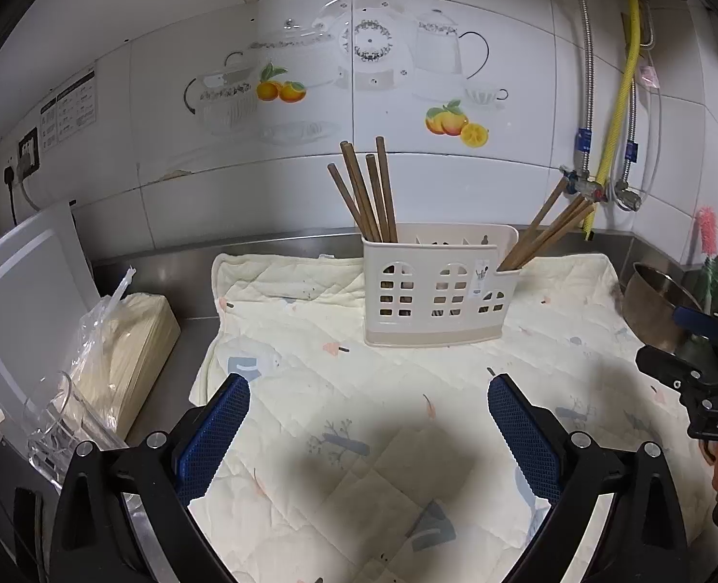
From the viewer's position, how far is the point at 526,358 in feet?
1.115

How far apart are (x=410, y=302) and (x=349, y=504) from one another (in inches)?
8.86

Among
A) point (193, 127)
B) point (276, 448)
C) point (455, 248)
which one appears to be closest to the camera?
point (276, 448)

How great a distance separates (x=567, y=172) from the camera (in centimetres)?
39.6

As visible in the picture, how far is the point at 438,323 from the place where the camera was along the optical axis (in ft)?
1.158

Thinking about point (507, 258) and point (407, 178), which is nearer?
point (507, 258)

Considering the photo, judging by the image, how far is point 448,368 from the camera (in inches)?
13.31

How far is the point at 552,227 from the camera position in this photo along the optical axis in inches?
11.18

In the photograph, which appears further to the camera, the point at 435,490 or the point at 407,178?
the point at 407,178

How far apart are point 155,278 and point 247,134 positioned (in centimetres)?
26.5

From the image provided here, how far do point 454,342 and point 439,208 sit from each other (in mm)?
200

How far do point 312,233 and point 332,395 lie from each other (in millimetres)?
218

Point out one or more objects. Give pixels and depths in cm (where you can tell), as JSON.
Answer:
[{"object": "white appliance", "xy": [23, 280]}, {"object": "cream plastic utensil holder", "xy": [436, 290], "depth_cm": 32.7}, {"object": "quilted cloth", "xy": [390, 440], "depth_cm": 26.0}, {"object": "steel bowl", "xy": [655, 305]}]

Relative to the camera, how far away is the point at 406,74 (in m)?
0.314

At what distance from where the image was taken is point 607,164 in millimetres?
364

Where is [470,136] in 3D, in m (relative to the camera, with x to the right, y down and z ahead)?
(0.159, -0.225, 0.367)

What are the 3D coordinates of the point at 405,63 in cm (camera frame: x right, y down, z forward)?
(5.8, -30.3, 30.6)

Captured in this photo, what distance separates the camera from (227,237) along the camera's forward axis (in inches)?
16.17
